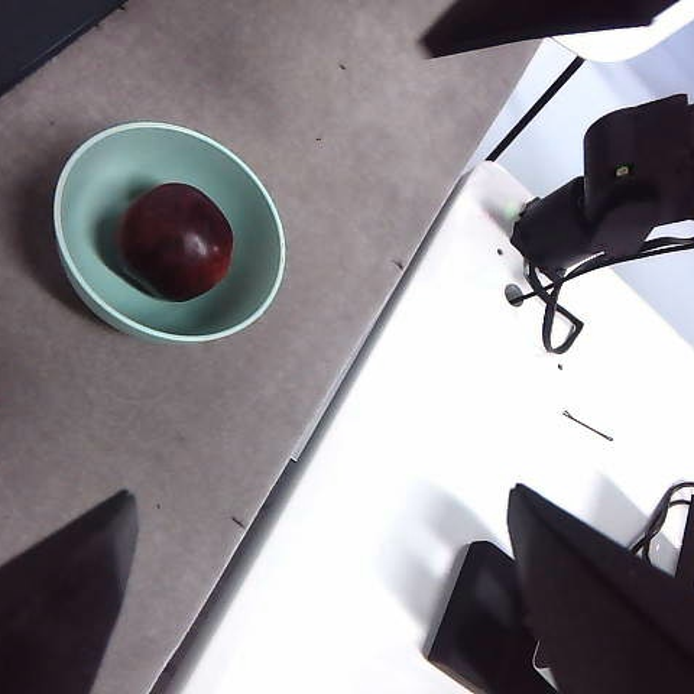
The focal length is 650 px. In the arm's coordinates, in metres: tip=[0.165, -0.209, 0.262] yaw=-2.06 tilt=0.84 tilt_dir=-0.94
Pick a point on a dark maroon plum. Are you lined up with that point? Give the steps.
Dark maroon plum: pixel (174, 232)
Going straight down, the gripper lands at: (114, 573)
Offset right in the image ≈ 0.002 m
Offset up in the image ≈ 0.163 m
Image right, in the arm's axes = (cos(yaw), sin(yaw)) = (cos(-2.06), sin(-2.06)) = (-0.470, -0.883)
Image up, in the arm's axes = (-sin(yaw), cos(yaw)) = (0.883, -0.470)
Move = offset right * image right + offset up * image up = 0.002 * (-0.470, -0.883) + 0.163 * (0.883, -0.470) = (0.143, -0.078) m
Goal = tip + move = (0.165, -0.209) + (0.143, -0.078) = (0.308, -0.287) m
Length of the move = sqrt(0.143^2 + (-0.078)^2) = 0.163 m
Lined up (within 0.02 m)? 0.163 >= 0.02, so no
